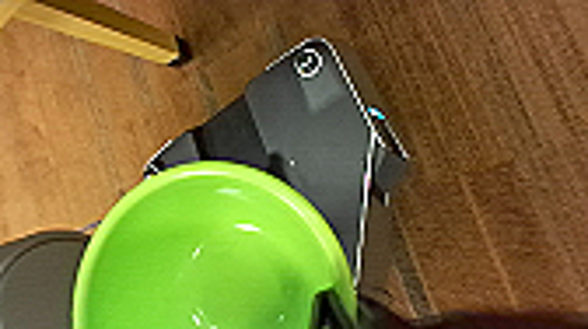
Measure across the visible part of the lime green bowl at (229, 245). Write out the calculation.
Actual size ≈ 13.1 cm
Edge pixels: (89, 245), (337, 245)
Size in pixels = 337 - 89 = 248 px
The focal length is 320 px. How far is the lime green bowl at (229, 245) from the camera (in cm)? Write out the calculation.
Distance = focal length × actual size / size in pixels = 320 × 13.1 / 248 = 16.9 cm
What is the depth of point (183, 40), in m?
1.146
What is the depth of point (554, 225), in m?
0.704
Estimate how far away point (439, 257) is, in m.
0.809
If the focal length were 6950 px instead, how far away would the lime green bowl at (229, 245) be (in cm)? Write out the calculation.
Distance = focal length × actual size / size in pixels = 6950 × 13.1 / 248 = 367.1 cm
